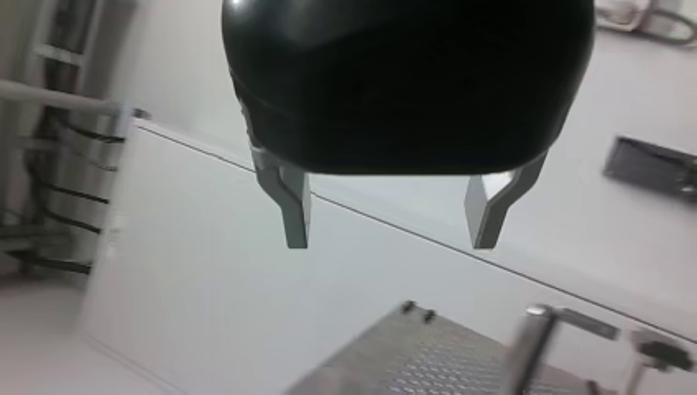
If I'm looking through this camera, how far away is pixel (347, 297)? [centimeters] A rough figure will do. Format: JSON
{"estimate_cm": 123}

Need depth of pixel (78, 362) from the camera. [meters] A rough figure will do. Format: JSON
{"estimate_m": 1.43}

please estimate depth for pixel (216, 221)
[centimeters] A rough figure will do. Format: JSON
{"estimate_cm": 136}

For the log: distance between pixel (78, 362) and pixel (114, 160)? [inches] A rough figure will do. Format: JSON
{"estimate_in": 28}

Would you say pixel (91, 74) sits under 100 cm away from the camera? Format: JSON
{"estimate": false}

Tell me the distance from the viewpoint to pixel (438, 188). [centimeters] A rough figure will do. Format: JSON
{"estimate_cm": 126}

